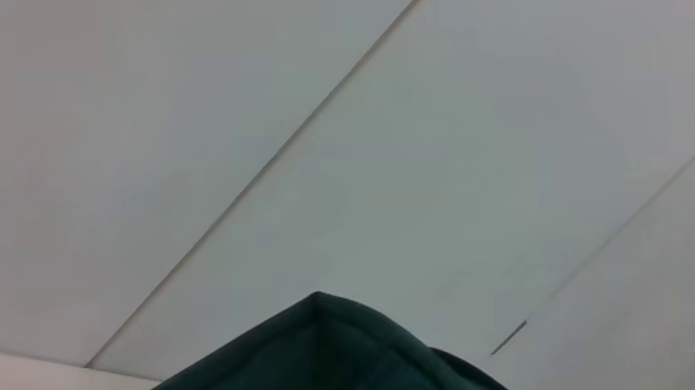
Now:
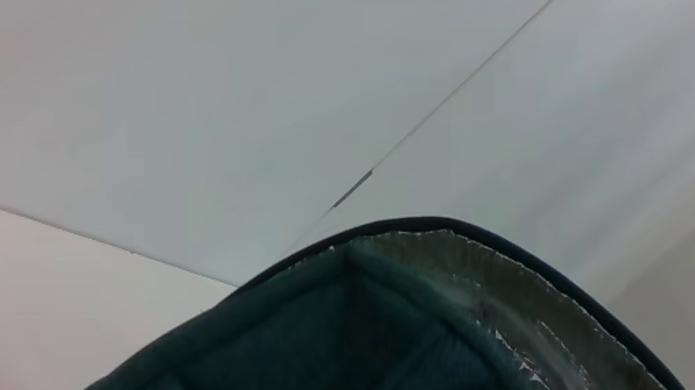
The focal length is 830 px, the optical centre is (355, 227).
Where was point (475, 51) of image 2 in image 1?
[618, 215]
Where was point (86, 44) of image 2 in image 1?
[295, 271]
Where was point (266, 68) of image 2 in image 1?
[433, 261]
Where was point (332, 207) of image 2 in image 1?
[490, 356]
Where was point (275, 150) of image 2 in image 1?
[440, 319]
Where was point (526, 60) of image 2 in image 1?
[668, 213]
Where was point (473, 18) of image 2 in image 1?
[614, 191]
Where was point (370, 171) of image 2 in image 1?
[524, 322]
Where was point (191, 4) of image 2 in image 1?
[375, 229]
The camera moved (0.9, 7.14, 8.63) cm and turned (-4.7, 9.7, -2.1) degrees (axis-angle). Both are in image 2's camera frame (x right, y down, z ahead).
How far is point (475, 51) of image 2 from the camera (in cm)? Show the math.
In image 1: (618, 215)
Lens distortion: small
Without the rotation = (618, 215) rotated by (4.7, -9.7, 2.1) degrees = (472, 155)
Disparity in y = 155 - 51 = 104 px
Pixels from centre = 155 - 227 = -72 px
Depth = (focal length * move down - pixels from centre * move ahead) / disparity = (830 * 7.14 - (-72) * 8.63) / 104 = (5926.2 - (-621.36)) / 104 = 6547.56 / 104 = 63.0 cm
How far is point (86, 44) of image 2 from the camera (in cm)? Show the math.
In image 1: (295, 271)
Lens distortion: small
Without the rotation = (295, 271) rotated by (4.7, -9.7, 2.1) degrees = (150, 198)
Disparity in y = 198 - 44 = 154 px
Pixels from centre = 198 - 227 = -29 px
Depth = (focal length * move down - pixels from centre * move ahead) / disparity = (830 * 7.14 - (-29) * 8.63) / 154 = (5926.2 - (-250.27)) / 154 = 6176.47 / 154 = 40.1 cm
